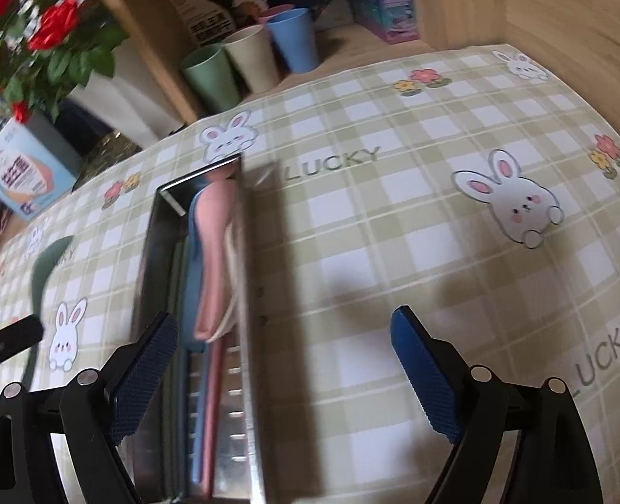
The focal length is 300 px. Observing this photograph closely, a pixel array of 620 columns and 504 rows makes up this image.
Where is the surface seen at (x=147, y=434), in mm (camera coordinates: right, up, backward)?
(-105, -126, -153)

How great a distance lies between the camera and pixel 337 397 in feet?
0.55

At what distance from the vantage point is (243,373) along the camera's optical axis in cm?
15.2

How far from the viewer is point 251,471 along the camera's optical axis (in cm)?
12.0

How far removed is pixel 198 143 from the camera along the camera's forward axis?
1.176 ft

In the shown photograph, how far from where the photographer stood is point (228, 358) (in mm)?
196

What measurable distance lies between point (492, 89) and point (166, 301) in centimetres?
41.4

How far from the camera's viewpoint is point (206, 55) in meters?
0.37

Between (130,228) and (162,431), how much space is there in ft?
0.79

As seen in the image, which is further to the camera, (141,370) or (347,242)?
(347,242)

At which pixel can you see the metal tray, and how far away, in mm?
(231, 432), 168 mm

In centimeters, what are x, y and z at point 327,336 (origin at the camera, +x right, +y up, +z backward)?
(1.2, -5.4, -19.0)

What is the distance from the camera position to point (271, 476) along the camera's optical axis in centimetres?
13.4

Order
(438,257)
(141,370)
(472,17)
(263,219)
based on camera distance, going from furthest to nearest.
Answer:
(472,17) → (263,219) → (438,257) → (141,370)

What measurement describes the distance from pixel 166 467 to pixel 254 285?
0.501ft

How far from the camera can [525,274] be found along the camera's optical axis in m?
0.17

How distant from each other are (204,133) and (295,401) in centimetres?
34.8
